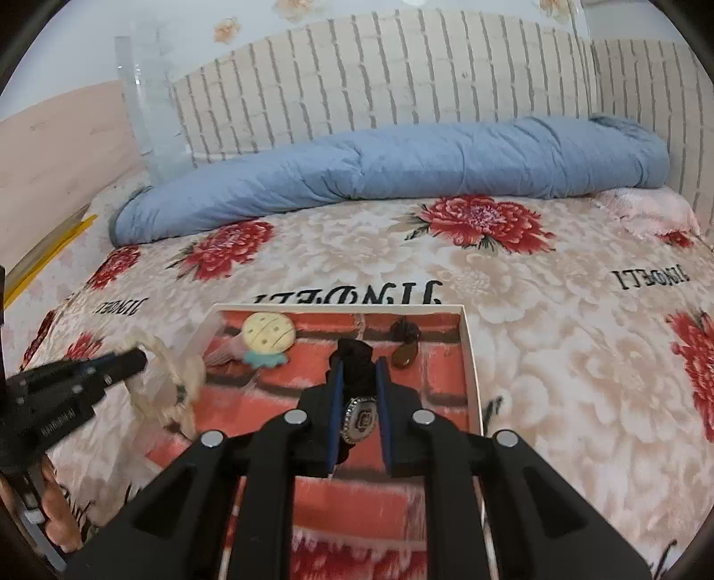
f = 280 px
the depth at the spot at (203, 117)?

It's 86.6 cm away.

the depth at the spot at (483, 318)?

It's 30.6 cm away.

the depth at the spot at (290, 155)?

It's 66.4 cm away.

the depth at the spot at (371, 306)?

It's 31.6 cm away.

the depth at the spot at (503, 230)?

It's 44.8 cm away.

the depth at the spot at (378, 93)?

It's 80.6 cm away.

